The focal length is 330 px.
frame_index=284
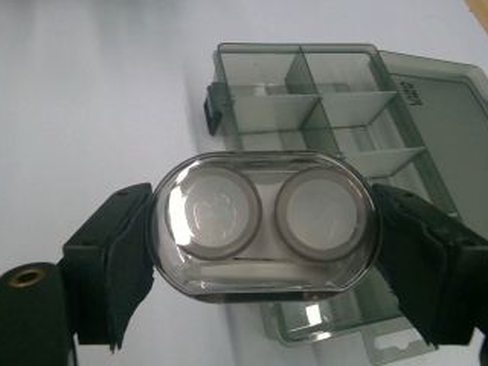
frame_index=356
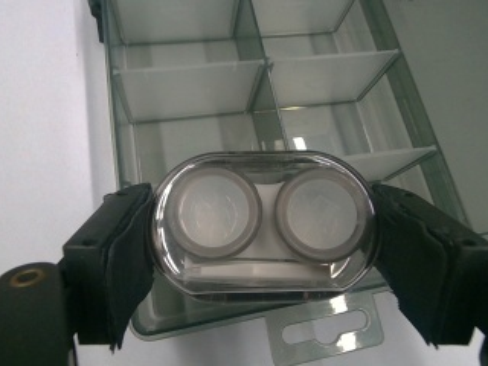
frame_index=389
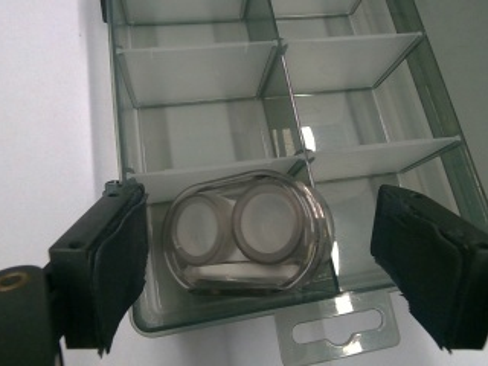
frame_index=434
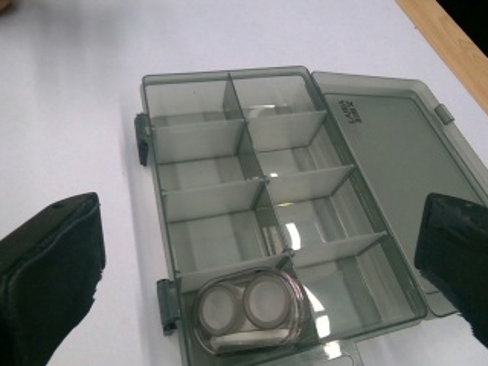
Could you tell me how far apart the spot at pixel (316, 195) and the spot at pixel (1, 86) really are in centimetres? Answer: 26.4 cm
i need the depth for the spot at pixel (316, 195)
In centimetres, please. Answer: 24.7 cm
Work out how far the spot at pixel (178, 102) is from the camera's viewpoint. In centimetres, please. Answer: 25.5 cm
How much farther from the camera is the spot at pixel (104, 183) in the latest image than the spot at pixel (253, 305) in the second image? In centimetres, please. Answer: 13.5 cm
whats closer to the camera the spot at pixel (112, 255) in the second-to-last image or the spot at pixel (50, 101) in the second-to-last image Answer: the spot at pixel (112, 255) in the second-to-last image
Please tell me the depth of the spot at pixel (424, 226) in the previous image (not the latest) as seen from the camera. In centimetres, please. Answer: 7.2 cm
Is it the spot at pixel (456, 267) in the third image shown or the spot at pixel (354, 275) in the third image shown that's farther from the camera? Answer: the spot at pixel (354, 275) in the third image shown
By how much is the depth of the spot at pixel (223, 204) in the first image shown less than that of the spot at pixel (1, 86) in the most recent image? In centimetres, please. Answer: 18.0 cm
